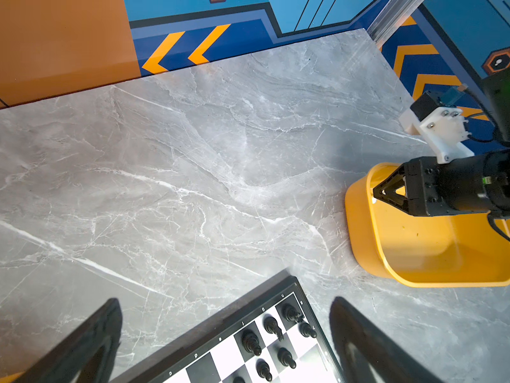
| the yellow tray at pixel (429, 251) left-right offset from the jaws | right 352 mm |
| lens-to-yellow tray at pixel (429, 251) distance | 370 mm |
